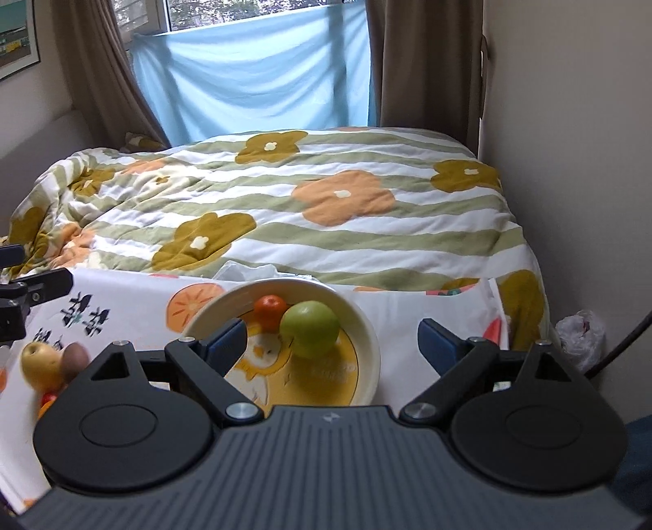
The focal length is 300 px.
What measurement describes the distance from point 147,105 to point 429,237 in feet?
5.345

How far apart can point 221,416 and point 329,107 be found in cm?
157.0

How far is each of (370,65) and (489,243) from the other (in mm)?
1032

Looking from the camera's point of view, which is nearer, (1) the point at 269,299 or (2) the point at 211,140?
(1) the point at 269,299

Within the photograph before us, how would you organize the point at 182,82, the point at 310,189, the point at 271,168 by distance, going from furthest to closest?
the point at 182,82
the point at 271,168
the point at 310,189

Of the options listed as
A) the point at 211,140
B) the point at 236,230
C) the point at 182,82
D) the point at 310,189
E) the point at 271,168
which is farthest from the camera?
the point at 182,82

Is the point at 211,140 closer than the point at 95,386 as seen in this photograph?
No

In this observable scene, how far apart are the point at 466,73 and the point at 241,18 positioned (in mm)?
1094

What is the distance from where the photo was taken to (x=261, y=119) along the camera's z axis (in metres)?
1.468

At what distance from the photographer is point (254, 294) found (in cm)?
32.8

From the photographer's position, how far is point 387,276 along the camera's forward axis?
594 mm

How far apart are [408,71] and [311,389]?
1292 mm

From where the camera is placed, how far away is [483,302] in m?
0.296

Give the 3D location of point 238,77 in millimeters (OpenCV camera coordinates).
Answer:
(-468, -882, 1325)

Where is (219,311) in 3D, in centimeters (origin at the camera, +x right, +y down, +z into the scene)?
(-12.1, 6.7, 31.3)

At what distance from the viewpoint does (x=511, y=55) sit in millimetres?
771

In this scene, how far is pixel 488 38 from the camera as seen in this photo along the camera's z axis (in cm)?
88.9

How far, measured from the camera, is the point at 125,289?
1.245ft

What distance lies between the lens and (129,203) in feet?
3.111

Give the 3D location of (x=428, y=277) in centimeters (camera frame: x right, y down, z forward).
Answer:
(19.6, 5.5, 58.4)

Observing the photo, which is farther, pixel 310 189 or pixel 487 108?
pixel 487 108

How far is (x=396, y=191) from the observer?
0.844 metres

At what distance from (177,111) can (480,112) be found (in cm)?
156.2
